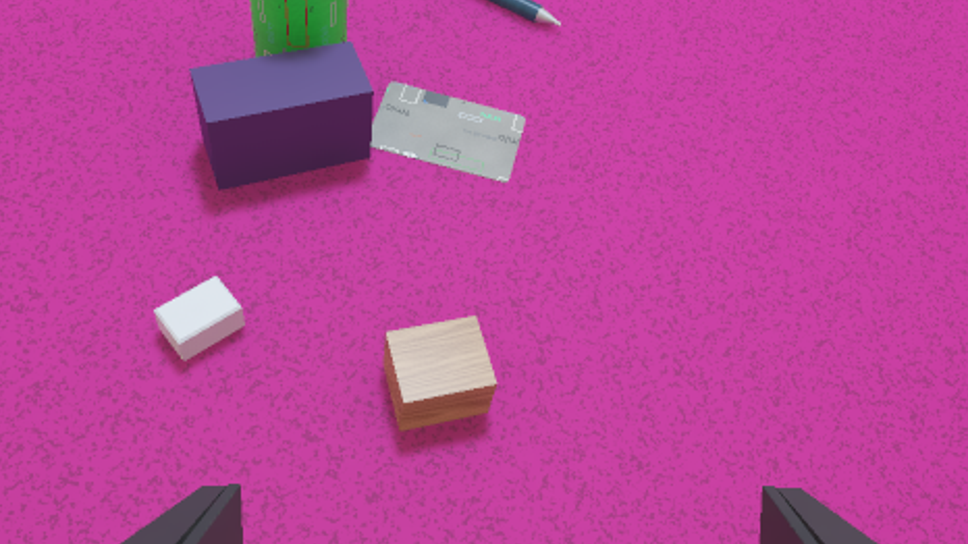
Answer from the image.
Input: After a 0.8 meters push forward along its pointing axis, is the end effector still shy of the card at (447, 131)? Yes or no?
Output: No
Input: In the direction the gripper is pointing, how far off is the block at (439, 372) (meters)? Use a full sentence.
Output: Ignoring sideways offset, the block at (439, 372) is ahead of the fingertips along the gripper's axis by 0.246 meters.
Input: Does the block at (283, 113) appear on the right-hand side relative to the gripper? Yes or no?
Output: No
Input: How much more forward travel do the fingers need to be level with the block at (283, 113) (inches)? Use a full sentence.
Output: The block at (283, 113) lies ahead of the gripper tips, along the gripper axis, by 12.2 inches.
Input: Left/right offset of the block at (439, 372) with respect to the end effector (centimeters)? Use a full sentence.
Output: The left/right gap between the gripper fingers and the block at (439, 372) measures 3.0 centimeters to the left.
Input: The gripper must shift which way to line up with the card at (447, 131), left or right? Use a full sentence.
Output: The card at (447, 131) lies to the gripper's left.
